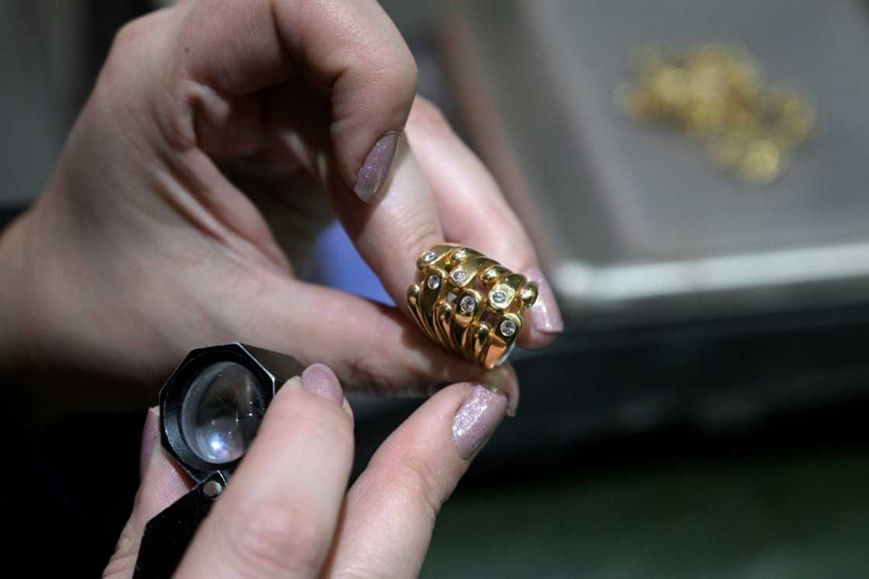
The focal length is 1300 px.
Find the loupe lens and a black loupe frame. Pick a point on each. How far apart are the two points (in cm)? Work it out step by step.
Loupe lens: at (222, 412), depth ≈ 22.4 cm
Black loupe frame: at (191, 370), depth ≈ 22.1 cm
Difference across the image ≈ 0.9 cm
Depth difference = 22.4 − 22.1 = 0.3 cm
Distance = √(difference across the image² + depth difference²) = √(0.9² + 0.3²) = 0.9 cm
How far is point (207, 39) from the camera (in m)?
0.25
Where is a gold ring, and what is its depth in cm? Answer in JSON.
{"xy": [470, 303], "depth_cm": 23.6}
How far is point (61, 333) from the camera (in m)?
0.29
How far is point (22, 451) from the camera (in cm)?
29.6
